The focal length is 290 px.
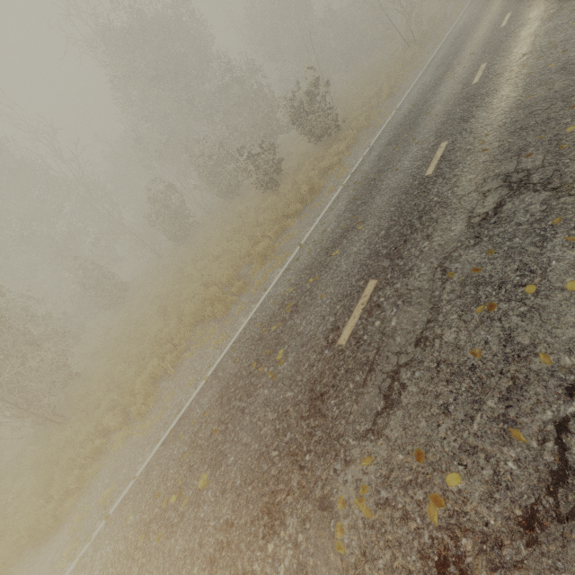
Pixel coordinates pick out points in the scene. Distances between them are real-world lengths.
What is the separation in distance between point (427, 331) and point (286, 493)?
292 cm

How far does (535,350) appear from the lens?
10.5ft

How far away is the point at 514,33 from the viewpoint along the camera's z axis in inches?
395

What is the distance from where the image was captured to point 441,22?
21375 millimetres

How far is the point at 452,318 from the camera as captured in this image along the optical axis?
4055mm

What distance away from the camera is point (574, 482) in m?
2.40

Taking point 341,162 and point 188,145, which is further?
point 188,145

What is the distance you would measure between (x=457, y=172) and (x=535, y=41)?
20.8 feet

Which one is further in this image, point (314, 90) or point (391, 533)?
point (314, 90)

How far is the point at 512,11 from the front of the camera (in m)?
11.9

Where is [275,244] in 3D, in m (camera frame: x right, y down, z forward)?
(-0.45, -1.59, 10.71)

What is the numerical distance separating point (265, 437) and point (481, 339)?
345 cm

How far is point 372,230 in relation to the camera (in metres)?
6.93

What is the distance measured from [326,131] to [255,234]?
8.06 metres

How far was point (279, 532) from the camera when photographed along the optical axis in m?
3.50

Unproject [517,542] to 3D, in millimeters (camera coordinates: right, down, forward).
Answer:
(1893, 2092, 2361)

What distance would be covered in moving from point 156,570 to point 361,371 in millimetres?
4167

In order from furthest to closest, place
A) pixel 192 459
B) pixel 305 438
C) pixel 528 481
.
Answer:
pixel 192 459
pixel 305 438
pixel 528 481

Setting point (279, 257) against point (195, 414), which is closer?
point (195, 414)

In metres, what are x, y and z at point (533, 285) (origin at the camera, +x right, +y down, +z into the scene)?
(3.16, -0.03, 3.69)

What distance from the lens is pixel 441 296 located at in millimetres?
4414

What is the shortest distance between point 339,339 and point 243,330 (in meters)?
3.38

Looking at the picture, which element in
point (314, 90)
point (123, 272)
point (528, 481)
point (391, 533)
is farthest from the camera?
point (123, 272)
